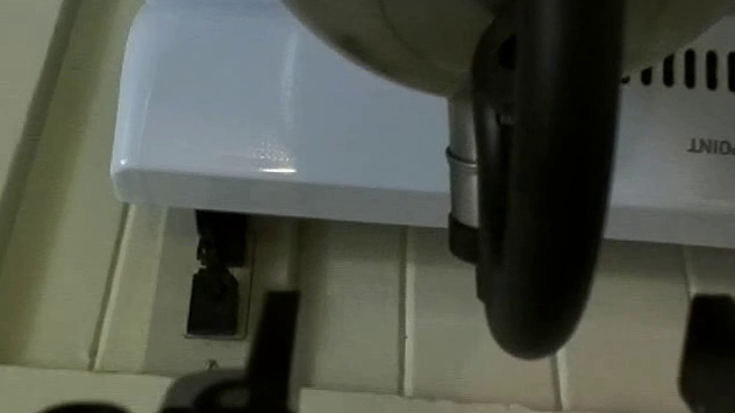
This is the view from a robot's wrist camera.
1. Which one is closer to the lens, the spot at (180,340) or the spot at (706,390), in this image?
the spot at (706,390)
2. Judge whether the spot at (473,315) lies more than 70 centimeters away from the camera. Return a boolean.
false
3. Distance, the spot at (672,218) to the spot at (180,340)?
~26.1 centimeters
4. Range to the spot at (73,292)?
~46.8 centimeters
5. how far away is the spot at (672,218) from the camera in this shot
~43.1 centimeters
6. Is the spot at (322,296) nearer than 100 centimeters to the camera or not? Return a boolean.
true
7. Give me the range from the camera to the spot at (568,393).
~45.9 centimeters
